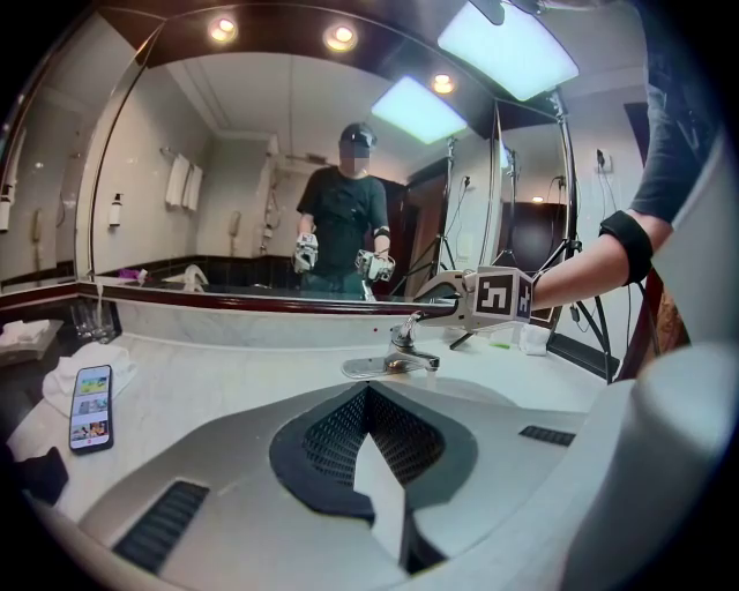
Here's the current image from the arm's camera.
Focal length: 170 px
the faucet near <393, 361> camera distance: 0.392 m
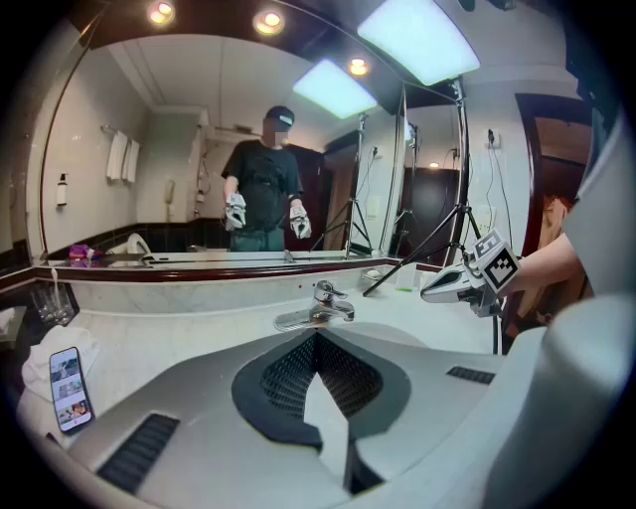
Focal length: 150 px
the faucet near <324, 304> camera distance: 0.389 m
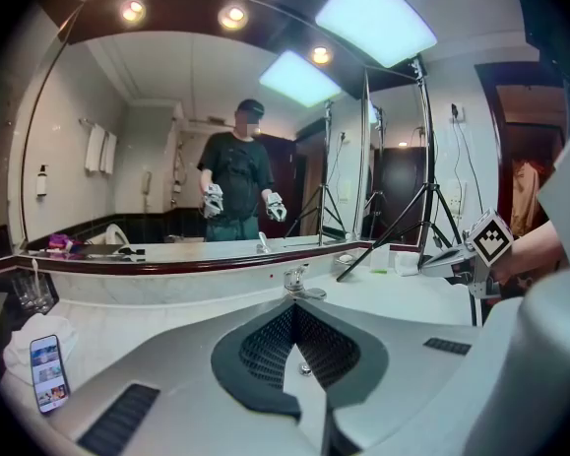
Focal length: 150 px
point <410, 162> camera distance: 0.721 m
